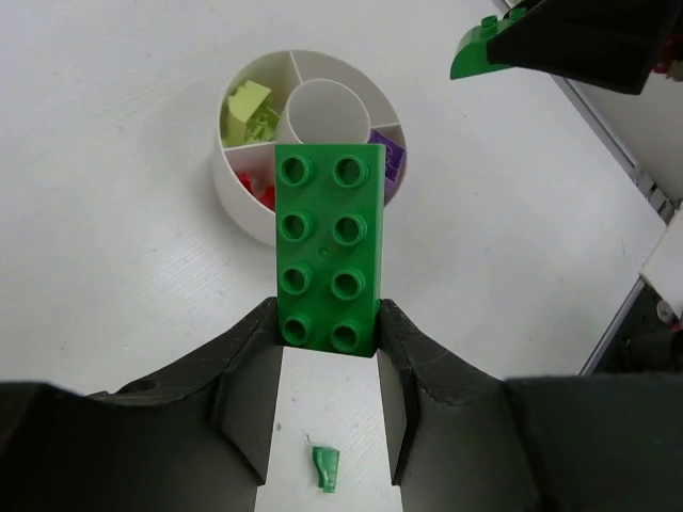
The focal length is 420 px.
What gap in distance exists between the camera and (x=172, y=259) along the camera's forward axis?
0.34m

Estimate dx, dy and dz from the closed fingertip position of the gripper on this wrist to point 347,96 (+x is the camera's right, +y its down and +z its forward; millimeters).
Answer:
(8, -136, 153)

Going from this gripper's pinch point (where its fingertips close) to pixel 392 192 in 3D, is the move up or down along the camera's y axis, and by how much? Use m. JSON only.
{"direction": "up", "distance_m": 0.071}

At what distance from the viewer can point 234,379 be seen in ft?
0.28

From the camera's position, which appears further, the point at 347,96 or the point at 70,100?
the point at 70,100

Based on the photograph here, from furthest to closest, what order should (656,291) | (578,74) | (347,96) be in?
1. (656,291)
2. (347,96)
3. (578,74)

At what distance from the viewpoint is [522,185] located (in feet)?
1.67

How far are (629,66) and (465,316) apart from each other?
28.1 cm

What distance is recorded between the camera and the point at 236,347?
0.10 m

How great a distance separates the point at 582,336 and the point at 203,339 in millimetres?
422

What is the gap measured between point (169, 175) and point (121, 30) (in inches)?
5.64

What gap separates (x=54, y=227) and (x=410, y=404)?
34.2 cm

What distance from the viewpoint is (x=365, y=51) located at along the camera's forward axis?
0.47m

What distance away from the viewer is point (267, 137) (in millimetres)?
324

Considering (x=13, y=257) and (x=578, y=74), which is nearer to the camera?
(x=578, y=74)

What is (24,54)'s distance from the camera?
1.107 feet

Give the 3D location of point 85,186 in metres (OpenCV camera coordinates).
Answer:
(-0.208, -0.061, 0.332)

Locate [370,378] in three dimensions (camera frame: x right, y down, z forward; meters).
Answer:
(0.024, 0.107, 0.383)

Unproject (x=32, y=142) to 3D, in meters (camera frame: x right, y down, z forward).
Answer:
(-0.246, -0.094, 0.325)

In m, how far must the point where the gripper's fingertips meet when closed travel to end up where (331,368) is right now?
0.24

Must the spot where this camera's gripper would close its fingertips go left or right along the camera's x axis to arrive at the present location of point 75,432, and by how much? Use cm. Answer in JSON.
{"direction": "left", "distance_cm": 2.2}

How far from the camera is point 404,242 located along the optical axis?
1.405 ft

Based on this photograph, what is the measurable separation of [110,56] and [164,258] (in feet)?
0.62

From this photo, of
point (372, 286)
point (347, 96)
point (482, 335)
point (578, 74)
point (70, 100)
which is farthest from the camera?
point (482, 335)

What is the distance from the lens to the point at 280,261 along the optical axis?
5.12 inches

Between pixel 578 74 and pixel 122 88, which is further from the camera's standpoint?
pixel 122 88

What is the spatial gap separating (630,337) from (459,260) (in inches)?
9.74
